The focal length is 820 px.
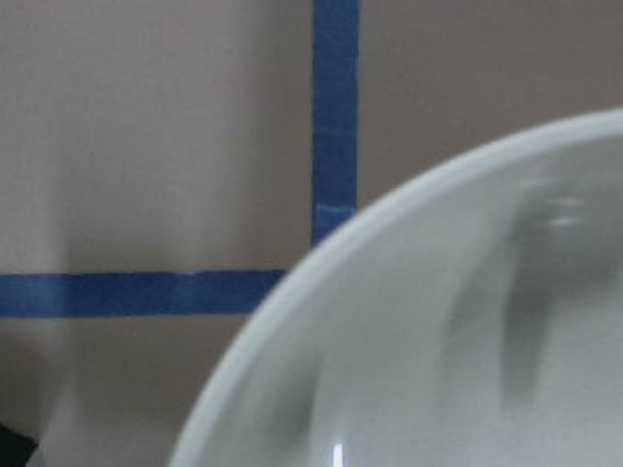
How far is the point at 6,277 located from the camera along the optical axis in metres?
0.177

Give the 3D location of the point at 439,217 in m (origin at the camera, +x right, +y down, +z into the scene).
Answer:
(0.026, -0.003, 0.166)

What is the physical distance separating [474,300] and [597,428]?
0.039 m

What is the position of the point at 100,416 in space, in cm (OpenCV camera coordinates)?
(-4.8, 4.1, 18.3)

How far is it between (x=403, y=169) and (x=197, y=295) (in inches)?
2.09

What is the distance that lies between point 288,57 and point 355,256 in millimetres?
45

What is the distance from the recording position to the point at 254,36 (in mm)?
174

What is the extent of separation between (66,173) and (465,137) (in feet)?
0.284

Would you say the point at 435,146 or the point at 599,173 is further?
the point at 435,146

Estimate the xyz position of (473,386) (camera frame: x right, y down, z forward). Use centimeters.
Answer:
(3.4, 3.3, 17.6)

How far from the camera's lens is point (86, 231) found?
17.7cm

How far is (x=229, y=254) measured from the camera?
0.180 metres

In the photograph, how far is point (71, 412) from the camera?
182mm

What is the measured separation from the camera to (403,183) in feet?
0.594

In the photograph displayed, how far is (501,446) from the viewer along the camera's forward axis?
0.178 meters

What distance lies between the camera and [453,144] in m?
0.181

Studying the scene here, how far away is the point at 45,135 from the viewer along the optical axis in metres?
0.173

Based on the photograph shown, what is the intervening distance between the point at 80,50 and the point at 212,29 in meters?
0.028

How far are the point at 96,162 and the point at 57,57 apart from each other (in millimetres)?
23
